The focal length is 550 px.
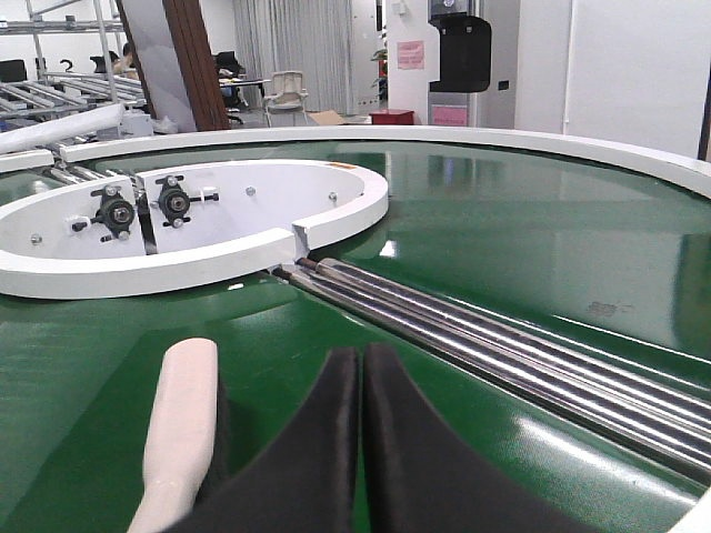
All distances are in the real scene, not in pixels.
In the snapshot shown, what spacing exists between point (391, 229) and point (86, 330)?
424 millimetres

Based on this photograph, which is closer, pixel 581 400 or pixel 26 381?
pixel 581 400

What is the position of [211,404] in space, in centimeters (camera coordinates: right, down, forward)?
(-8.7, 9.3, 33.2)

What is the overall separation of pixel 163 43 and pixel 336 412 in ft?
7.221

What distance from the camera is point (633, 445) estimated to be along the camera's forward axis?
36.5 cm

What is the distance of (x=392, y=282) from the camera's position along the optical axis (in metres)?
0.627

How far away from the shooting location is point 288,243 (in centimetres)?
67.9

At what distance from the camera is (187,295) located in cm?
61.6

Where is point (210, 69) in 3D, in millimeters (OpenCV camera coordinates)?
(-537, -659, 2023)

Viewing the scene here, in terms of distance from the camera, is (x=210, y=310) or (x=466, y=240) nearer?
(x=210, y=310)

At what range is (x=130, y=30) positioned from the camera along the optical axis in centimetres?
221.7

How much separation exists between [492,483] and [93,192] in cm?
106.9

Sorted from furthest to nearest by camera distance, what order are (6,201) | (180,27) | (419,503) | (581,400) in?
(180,27) → (6,201) → (581,400) → (419,503)

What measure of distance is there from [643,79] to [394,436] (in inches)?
141.05

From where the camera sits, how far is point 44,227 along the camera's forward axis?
3.028ft

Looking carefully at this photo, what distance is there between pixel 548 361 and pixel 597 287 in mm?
168

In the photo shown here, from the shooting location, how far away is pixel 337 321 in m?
0.543

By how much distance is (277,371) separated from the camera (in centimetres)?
46.5

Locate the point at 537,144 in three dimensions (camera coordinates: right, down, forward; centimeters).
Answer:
(42.0, -24.5, 129.7)

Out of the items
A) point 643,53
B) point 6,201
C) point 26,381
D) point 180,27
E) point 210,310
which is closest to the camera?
point 26,381

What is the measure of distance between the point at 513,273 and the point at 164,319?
384mm

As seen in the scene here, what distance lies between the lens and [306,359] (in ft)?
1.574

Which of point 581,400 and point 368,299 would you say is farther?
point 368,299
